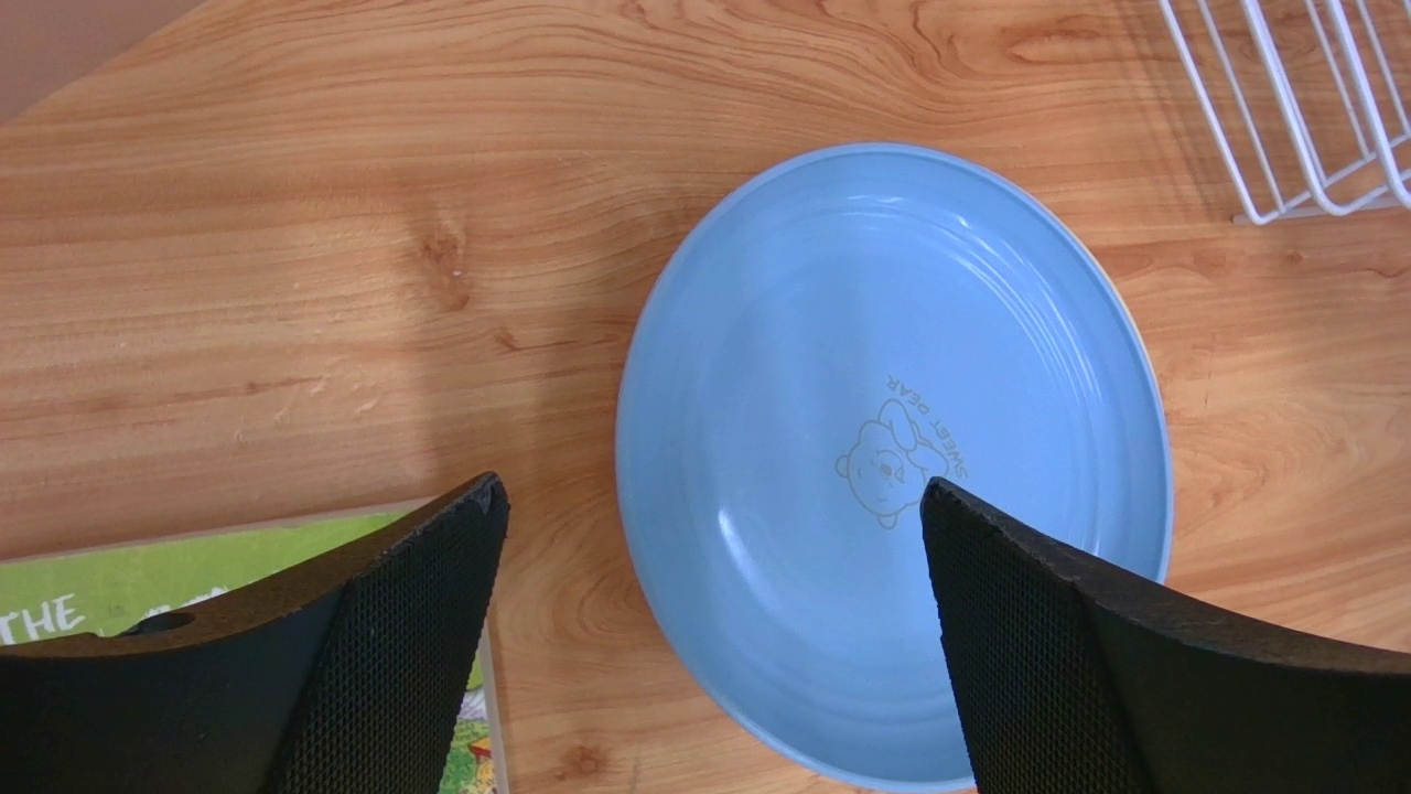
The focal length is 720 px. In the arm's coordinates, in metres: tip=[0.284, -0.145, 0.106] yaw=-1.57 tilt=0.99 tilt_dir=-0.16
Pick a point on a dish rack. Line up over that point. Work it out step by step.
Dish rack: pixel (1295, 64)
Where the gripper would land: (662, 489)
Offset right in the image ~ 0.302 m
Offset up in the image ~ 0.199 m
Image right, in the arm's axes = (cos(yaw), sin(yaw)) = (cos(-1.57), sin(-1.57)) = (0.001, -1.000)
Image up, in the arm's axes = (-sin(yaw), cos(yaw)) = (1.000, 0.001)
Move = offset right * image right + offset up * image up = 0.302 * (0.001, -1.000) + 0.199 * (1.000, 0.001) = (0.199, -0.302) m
New position = tip + move = (0.284, -0.145) + (0.199, -0.302) = (0.483, -0.447) m
Distance to move = sqrt(0.199**2 + (-0.302)**2) = 0.362 m
Lined up before moving (within 0.02 m)? 0.362 >= 0.02, so no
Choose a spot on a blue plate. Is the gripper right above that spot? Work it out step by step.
Blue plate: pixel (884, 340)
Where the gripper would land: (662, 489)
Offset right in the image ~ 0.080 m
Offset up in the image ~ 0.052 m
Image right, in the arm's axes = (cos(yaw), sin(yaw)) = (cos(-1.57), sin(-1.57)) = (0.001, -1.000)
Image up, in the arm's axes = (-sin(yaw), cos(yaw)) = (1.000, 0.001)
Move = offset right * image right + offset up * image up = 0.080 * (0.001, -1.000) + 0.052 * (1.000, 0.001) = (0.052, -0.080) m
New position = tip + move = (0.284, -0.145) + (0.052, -0.080) = (0.336, -0.225) m
Distance to move = sqrt(0.052**2 + (-0.080)**2) = 0.095 m
Lined up (within 0.02 m)? 0.095 >= 0.02, so no
